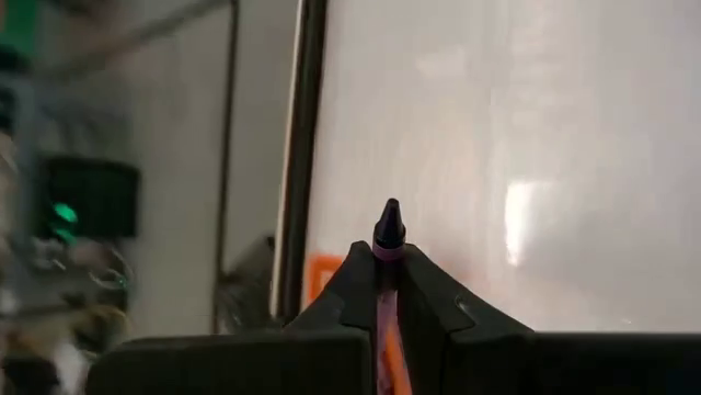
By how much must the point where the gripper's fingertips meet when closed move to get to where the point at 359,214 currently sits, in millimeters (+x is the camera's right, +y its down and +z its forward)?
(-5, -6, 234)

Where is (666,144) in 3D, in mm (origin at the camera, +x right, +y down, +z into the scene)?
(192, -35, 216)

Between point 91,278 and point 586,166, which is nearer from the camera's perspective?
point 586,166

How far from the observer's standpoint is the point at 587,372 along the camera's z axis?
36mm

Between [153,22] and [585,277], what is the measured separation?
9.240 ft

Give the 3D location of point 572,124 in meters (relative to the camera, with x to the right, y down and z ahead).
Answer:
(0.153, -0.054, 0.247)

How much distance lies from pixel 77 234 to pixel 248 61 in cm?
150.7

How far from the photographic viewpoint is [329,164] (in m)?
0.372

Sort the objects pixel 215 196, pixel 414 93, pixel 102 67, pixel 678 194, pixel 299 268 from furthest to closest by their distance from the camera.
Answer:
pixel 102 67
pixel 215 196
pixel 299 268
pixel 414 93
pixel 678 194

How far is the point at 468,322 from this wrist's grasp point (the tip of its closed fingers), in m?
0.049

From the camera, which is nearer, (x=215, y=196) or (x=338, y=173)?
(x=338, y=173)

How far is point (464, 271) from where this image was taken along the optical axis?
0.279 meters

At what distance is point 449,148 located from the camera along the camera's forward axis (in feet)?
0.977

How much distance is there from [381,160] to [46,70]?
3.517 meters

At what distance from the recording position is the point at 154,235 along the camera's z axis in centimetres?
205.1

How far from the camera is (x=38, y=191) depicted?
6.687ft

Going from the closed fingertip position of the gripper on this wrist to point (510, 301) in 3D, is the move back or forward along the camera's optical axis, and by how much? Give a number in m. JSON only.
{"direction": "forward", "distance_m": 0.148}

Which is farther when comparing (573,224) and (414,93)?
(414,93)

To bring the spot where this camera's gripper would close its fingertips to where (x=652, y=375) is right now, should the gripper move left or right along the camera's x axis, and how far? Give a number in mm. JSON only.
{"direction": "right", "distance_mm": 20}

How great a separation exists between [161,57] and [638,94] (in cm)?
261.7

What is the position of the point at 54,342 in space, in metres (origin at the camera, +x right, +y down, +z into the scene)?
(-2.010, 0.947, 2.351)

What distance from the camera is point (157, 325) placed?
193.5 cm

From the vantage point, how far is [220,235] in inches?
66.99

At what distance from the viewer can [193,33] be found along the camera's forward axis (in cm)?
205.9

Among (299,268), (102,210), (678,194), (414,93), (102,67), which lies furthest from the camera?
(102,67)

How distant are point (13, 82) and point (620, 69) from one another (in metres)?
3.440

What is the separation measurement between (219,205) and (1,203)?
1462 millimetres
